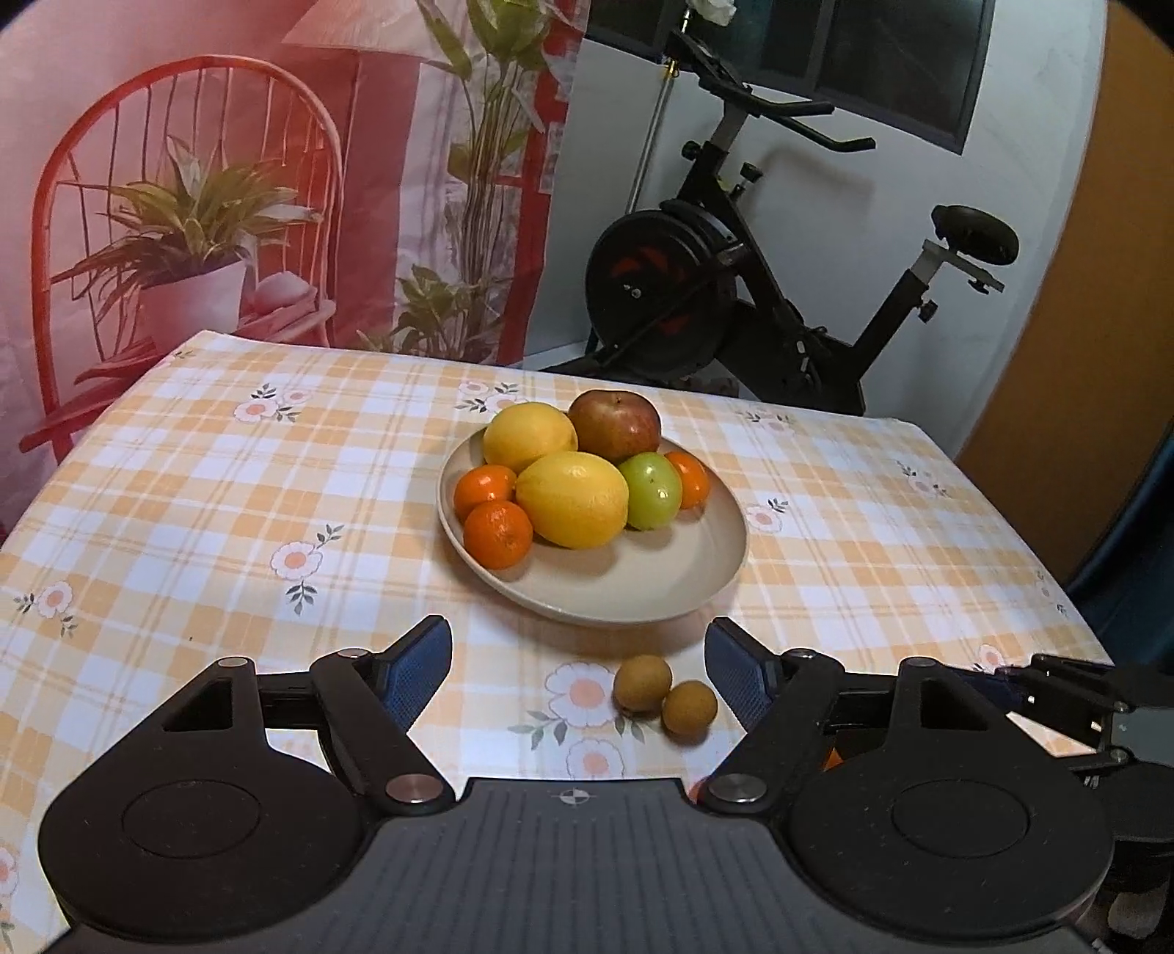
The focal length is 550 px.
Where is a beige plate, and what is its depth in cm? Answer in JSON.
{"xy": [654, 574], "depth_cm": 33.0}
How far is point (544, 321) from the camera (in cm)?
162.3
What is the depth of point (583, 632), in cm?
29.2
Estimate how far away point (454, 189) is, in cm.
76.1
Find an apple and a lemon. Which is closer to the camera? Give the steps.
Apple: pixel (654, 481), depth ≈ 33.5 cm
Lemon: pixel (572, 494), depth ≈ 30.1 cm
Compare the depths: 30.1 < 33.5
Closer: lemon
